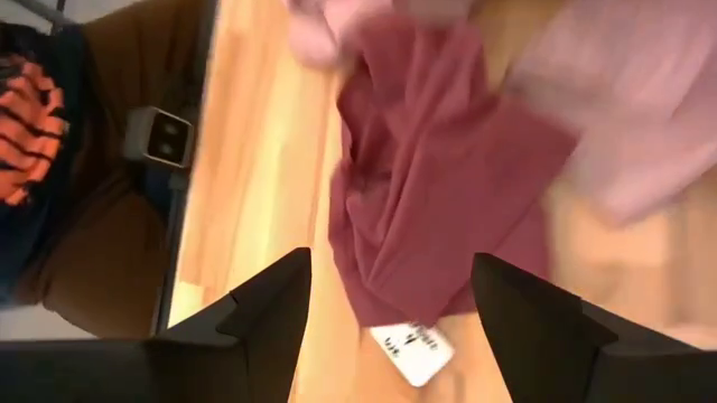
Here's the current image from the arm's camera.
Input: Between the point at column 322, row 195 and the point at column 204, row 96, what's closest to the camera? Return JSON.
Output: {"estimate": "point at column 322, row 195"}
Input: Could you work out the distance between the point at column 612, row 26 and the point at column 204, row 96? [m] Return JSON.
Output: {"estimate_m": 0.335}
Input: What's the depth of the point at column 159, row 316 in this frame? [m] Return JSON.
Output: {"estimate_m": 0.333}
Input: I need to know if the point at column 464, row 328 is closer than 0.1 metres to the camera. Return JSON.
Output: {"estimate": false}
Input: Estimate depth: the point at column 691, row 310. [m] Return JSON.
Output: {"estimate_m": 0.189}
Input: Camera distance of the point at column 612, row 26? [m] Return JSON.
Output: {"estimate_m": 0.223}
Input: Where along the depth axis is the point at column 666, row 85, counting from the camera? [m] Return JSON.
Output: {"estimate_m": 0.206}
